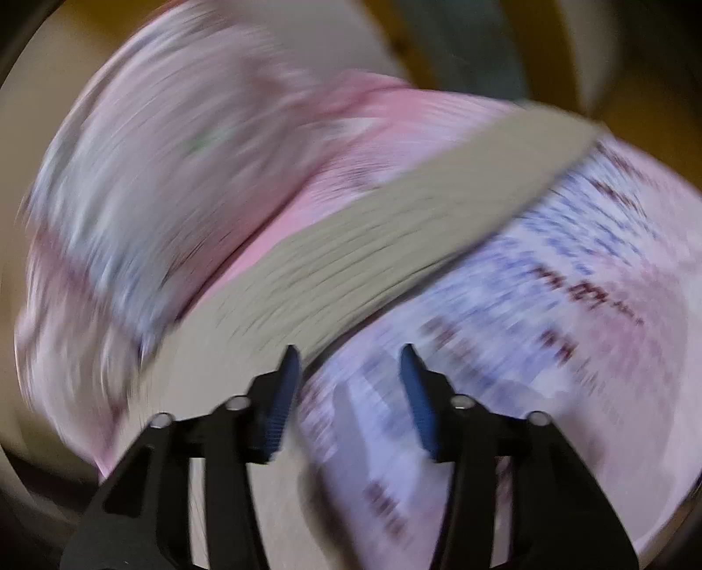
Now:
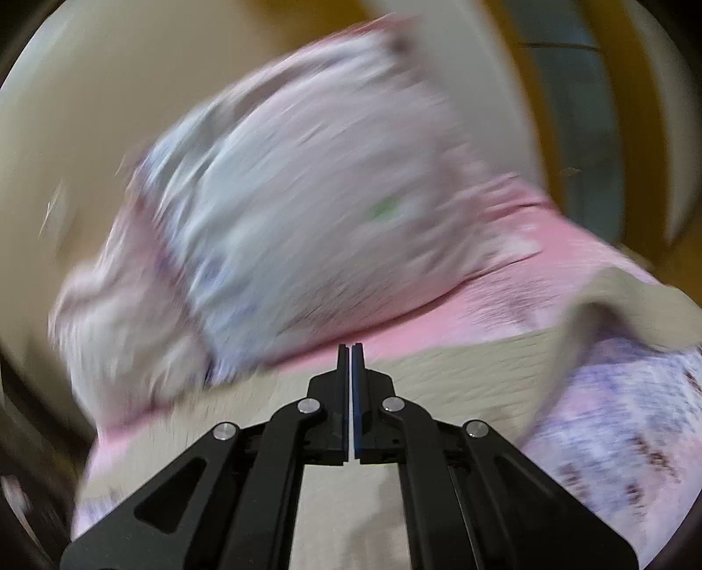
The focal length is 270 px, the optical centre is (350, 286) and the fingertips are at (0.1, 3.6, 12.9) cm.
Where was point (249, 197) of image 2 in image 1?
[105, 178]
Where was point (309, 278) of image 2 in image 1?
[164, 226]
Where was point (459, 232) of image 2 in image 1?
[290, 133]
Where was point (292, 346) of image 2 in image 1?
[183, 294]
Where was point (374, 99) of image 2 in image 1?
[183, 52]
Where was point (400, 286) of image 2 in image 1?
[237, 200]
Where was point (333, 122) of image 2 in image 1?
[148, 89]
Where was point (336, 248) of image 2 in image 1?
[176, 190]
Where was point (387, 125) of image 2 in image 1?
[195, 68]
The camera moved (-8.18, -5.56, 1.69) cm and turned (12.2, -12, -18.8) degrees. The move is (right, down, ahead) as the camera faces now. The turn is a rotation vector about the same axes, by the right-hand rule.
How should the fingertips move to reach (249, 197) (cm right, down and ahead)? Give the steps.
In image 1: (105, 178)
Lens distortion: too large to triangulate
Estimated depth ≈ 25.2 cm
Right of the camera ≈ -10.3 cm
Down from the camera ≈ -9.2 cm
From the fingertips = (right, down, depth) - fingertips = (-10.3, -9.2, 25.2) - (0.1, 3.6, 12.9) = (-10.4, -12.8, 12.3) cm
Is that point where the fingertips would close? no
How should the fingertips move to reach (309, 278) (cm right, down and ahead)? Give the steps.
In image 1: (164, 226)
Lens distortion: too large to triangulate
Estimated depth ≈ 26.8 cm
Right of the camera = (x - centre x) · depth / focal length = (309 - 350) · 26.8 / 270 = -4.1 cm
Down from the camera = (y - centre y) · depth / focal length = (278 - 286) · 26.8 / 270 = -0.8 cm
From the fingertips = (right, down, depth) - fingertips = (-4.1, -0.8, 26.8) - (0.1, 3.6, 12.9) = (-4.2, -4.4, 13.9) cm
Is that point where the fingertips would close? no
